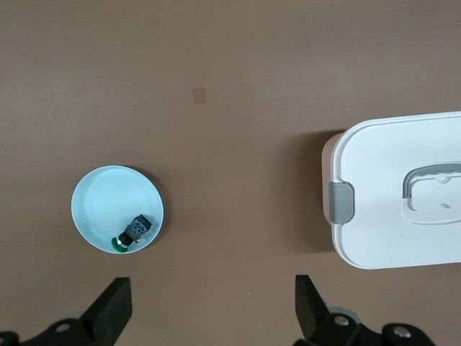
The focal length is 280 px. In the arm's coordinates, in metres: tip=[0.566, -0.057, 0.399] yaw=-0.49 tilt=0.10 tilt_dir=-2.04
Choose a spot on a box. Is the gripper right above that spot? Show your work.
Box: at (382, 195)
Where the gripper would land: (227, 168)
Error right in the image ≈ 0.239 m
Error up in the image ≈ -0.022 m
Image right, in the arm's axes = (cos(yaw), sin(yaw)) = (cos(-0.49), sin(-0.49)) = (0.882, -0.471)
Image up, in the arm's axes = (-sin(yaw), cos(yaw)) = (0.471, 0.882)
Move = error right × image right + error up × image up = 0.239 × (0.882, -0.471) + (-0.022) × (0.471, 0.882) = (0.200, -0.132) m
New position = tip + move = (0.566, -0.057) + (0.200, -0.132) = (0.766, -0.189) m
Distance to move = √(0.200² + (-0.132)²) = 0.240 m
Lined up (within 0.02 m)? 0.240 ≥ 0.02, so no
